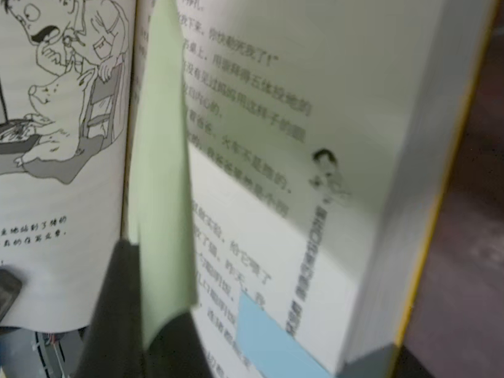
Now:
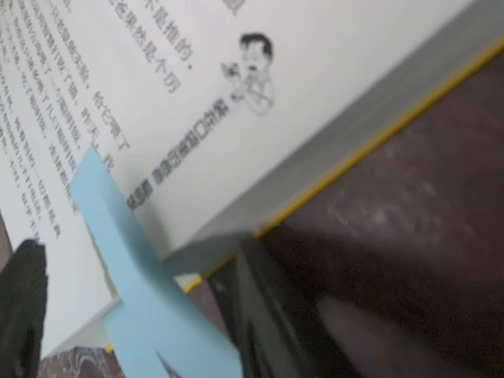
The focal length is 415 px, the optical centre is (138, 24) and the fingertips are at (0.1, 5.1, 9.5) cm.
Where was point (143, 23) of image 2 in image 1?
[246, 172]
